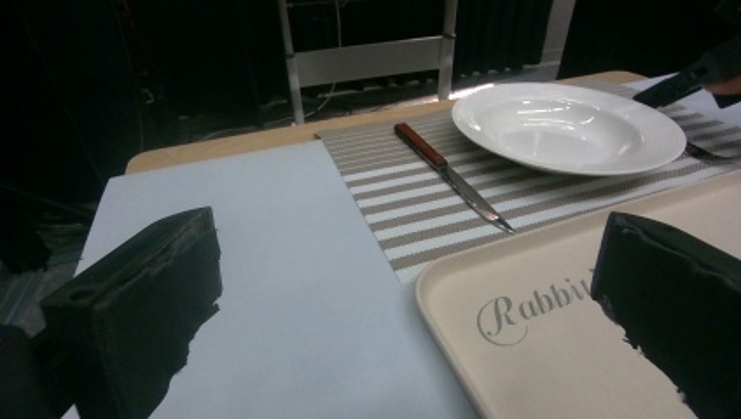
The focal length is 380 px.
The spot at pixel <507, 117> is 1.5 cm above the table.
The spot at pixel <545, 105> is 2.1 cm above the table.
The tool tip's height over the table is 12.2 cm.
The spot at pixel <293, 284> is 0.0 cm above the table.
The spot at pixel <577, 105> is 2.4 cm above the table.
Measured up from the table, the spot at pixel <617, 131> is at 1.7 cm.
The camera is 19.7 cm above the table.
